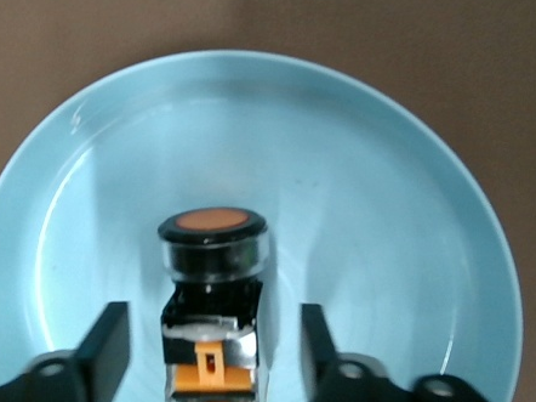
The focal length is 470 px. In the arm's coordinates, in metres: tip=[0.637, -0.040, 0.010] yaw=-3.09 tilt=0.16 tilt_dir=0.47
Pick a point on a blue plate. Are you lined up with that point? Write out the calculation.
Blue plate: at (397, 220)
Going straight down, the gripper lands at: (213, 342)
Error right in the image ≈ 0.062 m
Error up in the image ≈ 0.043 m
Image right, in the arm's axes = (cos(yaw), sin(yaw)) = (cos(-3.09), sin(-3.09)) = (-0.999, -0.052)
Image up, in the arm's axes = (-sin(yaw), cos(yaw)) = (0.052, -0.999)
Move = error right · image right + error up · image up = 0.062 · (-0.999, -0.052) + 0.043 · (0.052, -0.999) = (-0.060, -0.046) m
Target = tip + move = (0.637, -0.040) + (-0.060, -0.046) = (0.577, -0.086) m
Distance to move = √((-0.060)² + (-0.046)²) = 0.076 m
Lined up (within 0.02 m)? 0.076 ≥ 0.02, so no
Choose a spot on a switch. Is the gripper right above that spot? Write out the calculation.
Switch: at (212, 320)
Going straight down, the gripper lands at: (213, 342)
Error right in the image ≈ 0.006 m
Error up in the image ≈ 0.021 m
Image right, in the arm's axes = (cos(yaw), sin(yaw)) = (cos(-3.09), sin(-3.09)) = (-0.999, -0.052)
Image up, in the arm's axes = (-sin(yaw), cos(yaw)) = (0.052, -0.999)
Move = error right · image right + error up · image up = 0.006 · (-0.999, -0.052) + 0.021 · (0.052, -0.999) = (-0.005, -0.021) m
Target = tip + move = (0.637, -0.040) + (-0.005, -0.021) = (0.632, -0.061) m
Distance to move = √((-0.005)² + (-0.021)²) = 0.022 m
Lined up (within 0.02 m)? 0.022 ≥ 0.02, so no
